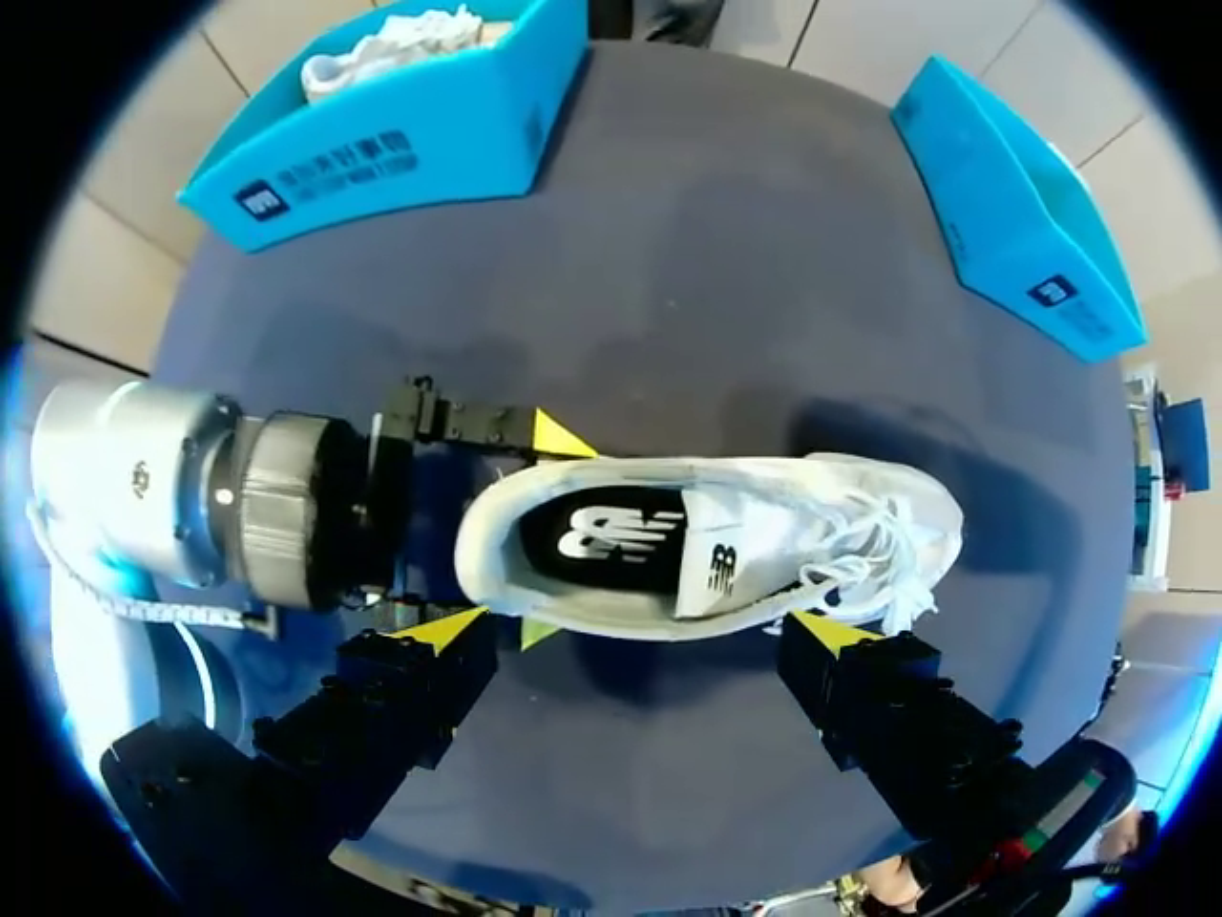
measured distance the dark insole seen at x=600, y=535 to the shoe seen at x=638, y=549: 0.021 meters
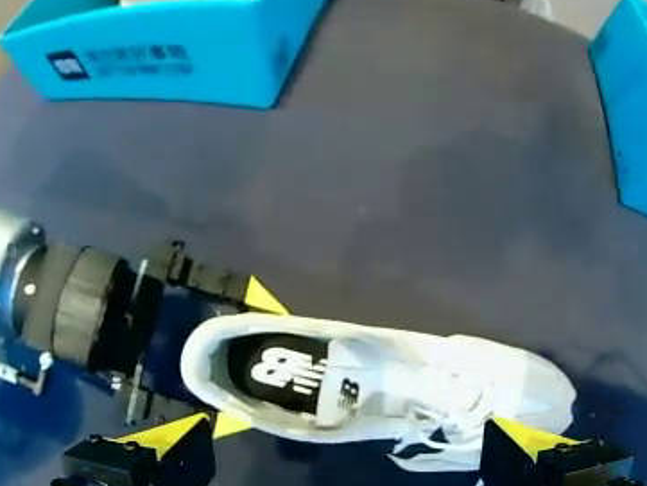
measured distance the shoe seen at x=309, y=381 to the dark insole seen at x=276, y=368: 0.025 meters
